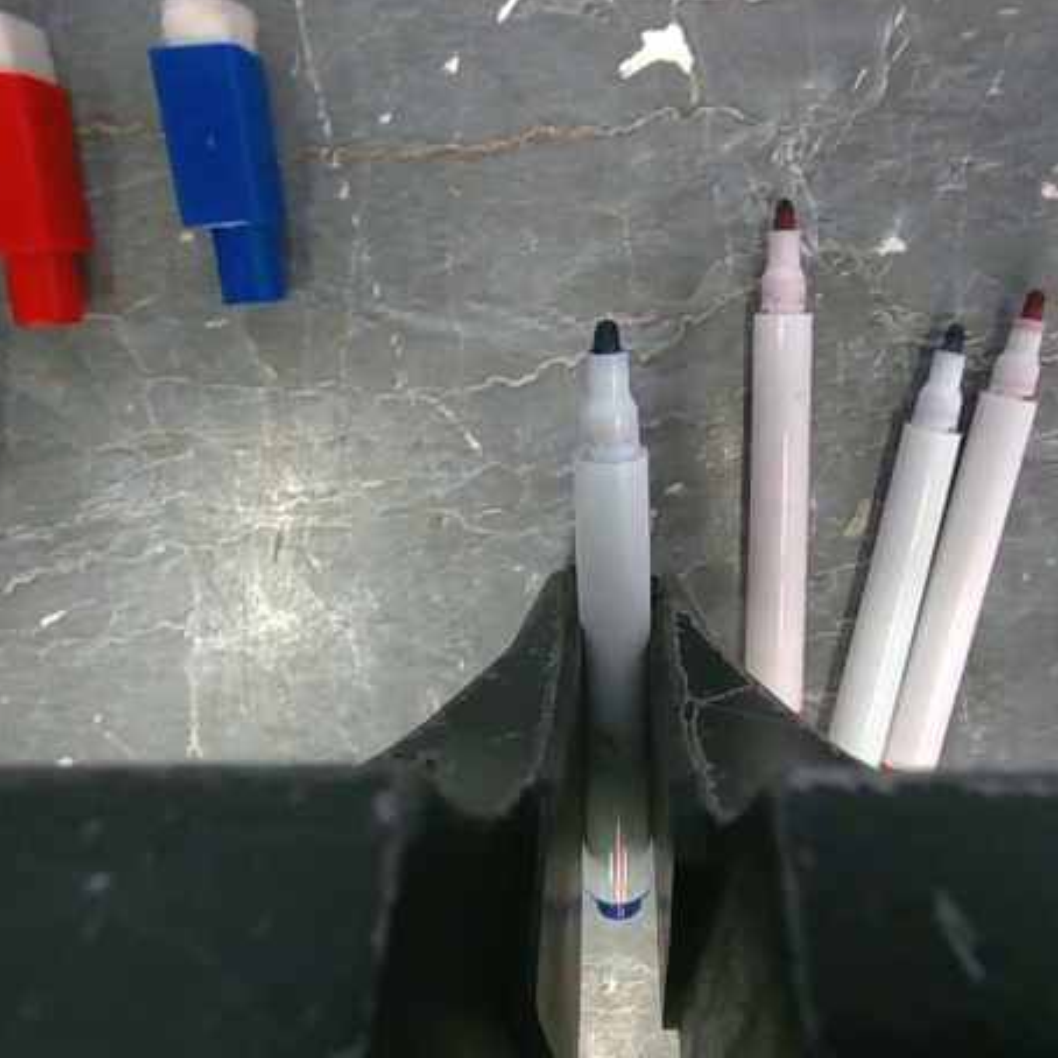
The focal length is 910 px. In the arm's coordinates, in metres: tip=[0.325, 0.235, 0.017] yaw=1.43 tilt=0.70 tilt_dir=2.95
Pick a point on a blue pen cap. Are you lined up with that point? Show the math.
Blue pen cap: at (208, 85)
Where the gripper would land if lowered vertically: (620, 604)
Offset right in the picture ≈ -0.056 m
Offset up in the picture ≈ 0.077 m
Picture right, in the arm's axes = (cos(yaw), sin(yaw)) = (cos(1.43), sin(1.43)) = (0.140, 0.990)
Picture up, in the arm's axes = (-sin(yaw), cos(yaw)) = (-0.990, 0.140)
Move = offset right × picture right + offset up × picture up = -0.056 × (0.140, 0.990) + 0.077 × (-0.990, 0.140) = (-0.084, -0.045) m
Target = tip + move = (0.325, 0.235) + (-0.084, -0.045) = (0.241, 0.190) m
Length of the move = √((-0.084)² + (-0.045)²) = 0.095 m
Lined up (within 0.02 m)? 0.095 ≥ 0.02, so no
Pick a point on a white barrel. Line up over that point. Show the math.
White barrel: at (928, 453)
Where the gripper would land if lowered vertically: (620, 604)
Offset right in the picture ≈ 0.049 m
Offset up in the picture ≈ 0.025 m
Picture right, in the arm's axes = (cos(yaw), sin(yaw)) = (cos(1.43), sin(1.43)) = (0.140, 0.990)
Picture up, in the arm's axes = (-sin(yaw), cos(yaw)) = (-0.990, 0.140)
Move = offset right × picture right + offset up × picture up = 0.049 × (0.140, 0.990) + 0.025 × (-0.990, 0.140) = (-0.018, 0.052) m
Target = tip + move = (0.325, 0.235) + (-0.018, 0.052) = (0.307, 0.287) m
Length of the move = √((-0.018)² + 0.052²) = 0.055 m
Lined up to begin with (within 0.02 m)? 0.055 ≥ 0.02, so no
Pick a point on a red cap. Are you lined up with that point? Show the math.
Red cap: at (3, 120)
Where the gripper would land if lowered vertically: (620, 604)
Offset right in the picture ≈ -0.084 m
Offset up in the picture ≈ 0.072 m
Picture right, in the arm's axes = (cos(yaw), sin(yaw)) = (cos(1.43), sin(1.43)) = (0.140, 0.990)
Picture up, in the arm's axes = (-sin(yaw), cos(yaw)) = (-0.990, 0.140)
Move = offset right × picture right + offset up × picture up = -0.084 × (0.140, 0.990) + 0.072 × (-0.990, 0.140) = (-0.083, -0.073) m
Target = tip + move = (0.325, 0.235) + (-0.083, -0.073) = (0.242, 0.162) m
Length of the move = √((-0.083)² + (-0.073)²) = 0.111 m
Lined up (within 0.02 m)? 0.111 ≥ 0.02, so no
